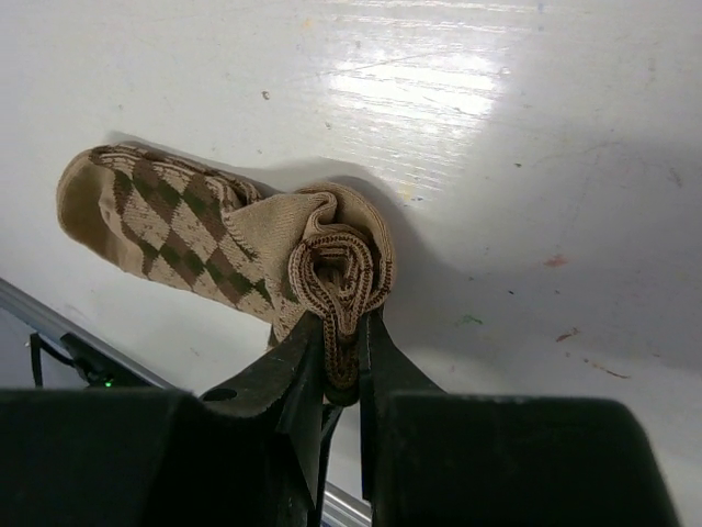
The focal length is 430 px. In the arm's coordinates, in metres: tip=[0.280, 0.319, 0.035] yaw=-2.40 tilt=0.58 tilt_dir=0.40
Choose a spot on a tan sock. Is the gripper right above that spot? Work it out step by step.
Tan sock: at (177, 222)
Spot straight below the gripper: (377, 278)
Error right in the image: about -0.099 m
Error up in the image: about -0.003 m
Image right, in the arm's axes = (cos(yaw), sin(yaw)) = (cos(-2.40), sin(-2.40)) = (-0.737, -0.675)
Image up, in the arm's axes = (-sin(yaw), cos(yaw)) = (0.675, -0.737)
Move = error right * image right + error up * image up = -0.099 * (-0.737, -0.675) + (-0.003) * (0.675, -0.737) = (0.071, 0.069) m
Target = tip + move = (0.280, 0.319) + (0.071, 0.069) = (0.351, 0.388) m
Distance to move = sqrt(0.071^2 + 0.069^2) = 0.099 m
Lined up (within 0.02 m)? 0.099 >= 0.02, so no
